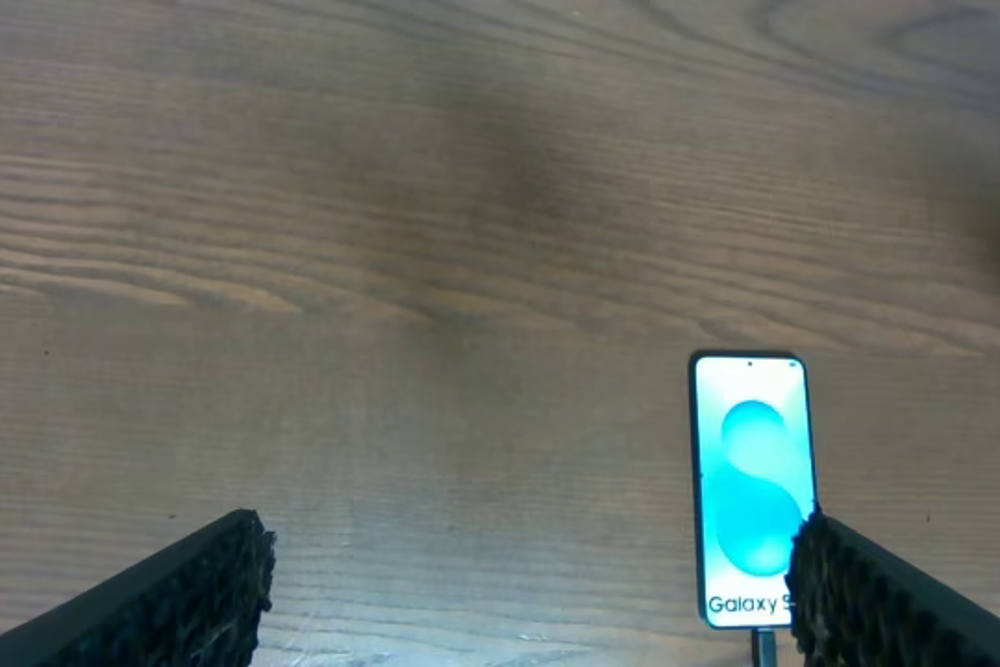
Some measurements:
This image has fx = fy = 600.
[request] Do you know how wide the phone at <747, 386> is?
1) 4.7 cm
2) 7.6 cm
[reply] 2)
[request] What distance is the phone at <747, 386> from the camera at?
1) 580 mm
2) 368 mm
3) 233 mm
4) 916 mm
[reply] 2)
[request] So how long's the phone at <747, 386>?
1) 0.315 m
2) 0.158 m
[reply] 2)
